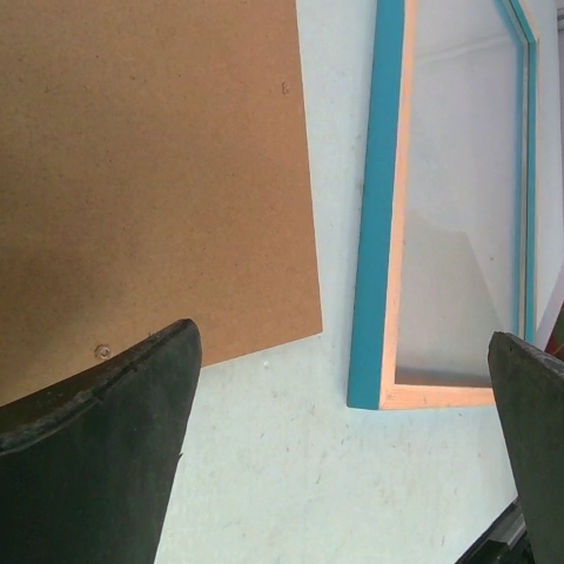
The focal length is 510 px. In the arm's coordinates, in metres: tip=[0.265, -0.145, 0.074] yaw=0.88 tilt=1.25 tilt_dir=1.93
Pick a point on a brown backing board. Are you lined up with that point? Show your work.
Brown backing board: at (79, 205)
Where the gripper would land if it went straight down: (190, 342)
Gap right in the image ≈ -0.045 m
Gap up in the image ≈ 0.043 m
Image right, in the arm's axes = (cos(yaw), sin(yaw)) = (cos(0.88), sin(0.88)) = (0.637, 0.771)
Image up, in the arm's axes = (-sin(yaw), cos(yaw)) = (-0.771, 0.637)
Move = gap right · image right + gap up · image up = -0.045 · (0.637, 0.771) + 0.043 · (-0.771, 0.637) = (-0.062, -0.007) m
New position = tip + move = (0.265, -0.145) + (-0.062, -0.007) = (0.203, -0.152) m
Length of the move = √((-0.062)² + (-0.007)²) = 0.062 m
Lined up (within 0.02 m)? 0.062 ≥ 0.02, so no
